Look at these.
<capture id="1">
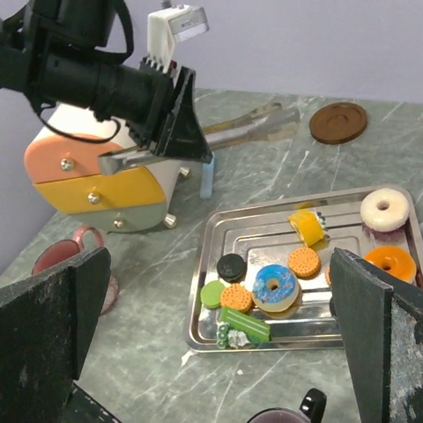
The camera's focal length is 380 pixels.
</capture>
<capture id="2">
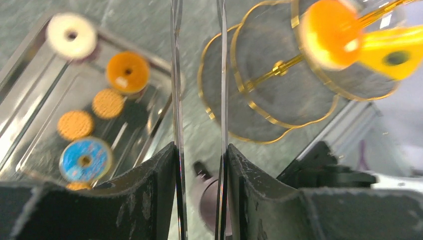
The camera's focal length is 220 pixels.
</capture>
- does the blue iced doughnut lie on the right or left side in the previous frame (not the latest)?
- right
